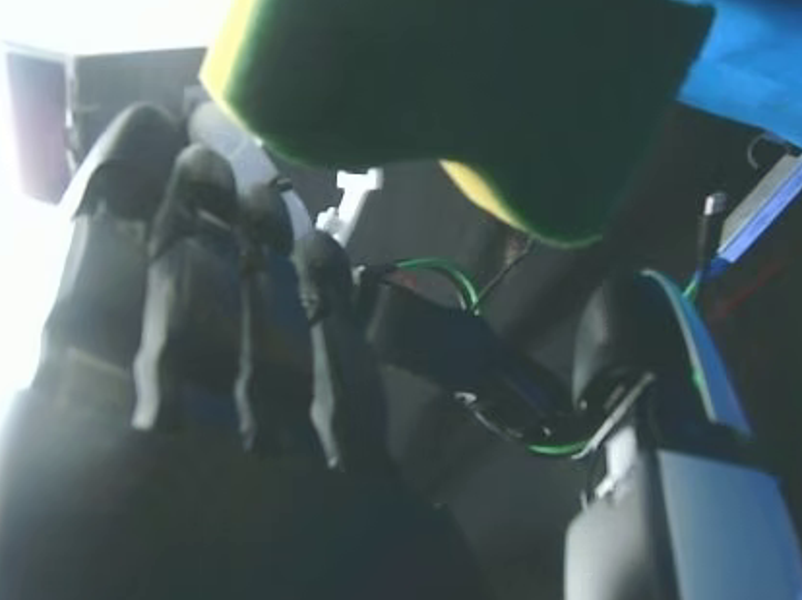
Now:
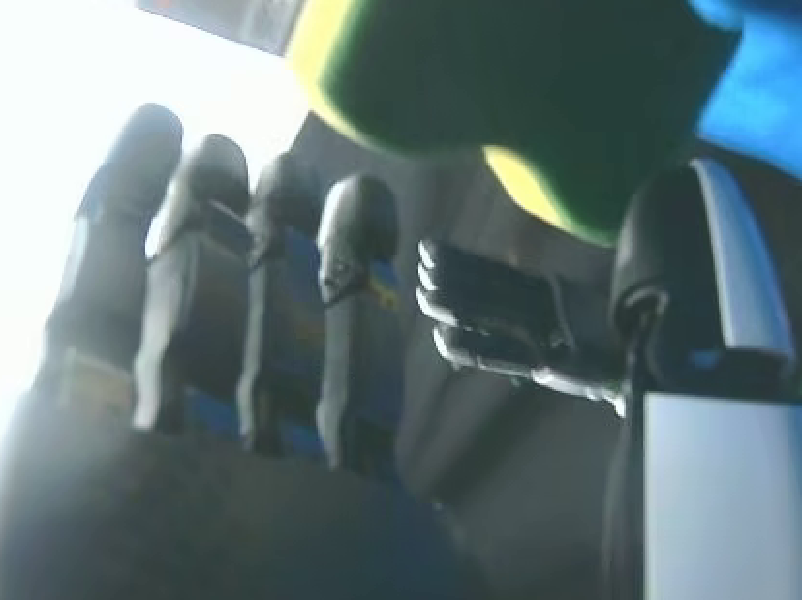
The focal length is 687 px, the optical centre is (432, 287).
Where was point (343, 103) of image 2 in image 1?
[256, 120]
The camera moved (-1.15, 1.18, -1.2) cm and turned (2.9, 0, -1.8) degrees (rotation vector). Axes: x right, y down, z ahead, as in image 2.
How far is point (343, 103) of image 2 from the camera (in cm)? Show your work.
In image 1: (256, 120)
Lens distortion: small
With the camera's turn undone = (256, 120) rotated by (-2.9, 0, 1.8) degrees = (263, 151)
Parallax in x = 263 - 343 = -80 px
Pixels from centre = 263 - 432 = -169 px
Depth = (focal length × move right - pixels from centre × move ahead) / parallax = (687 × (-1.15) - (-169) × (-1.2)) / (-80) = (-790.05 - 202.8) / (-80) = -992.85 / (-80) = 12.4 cm
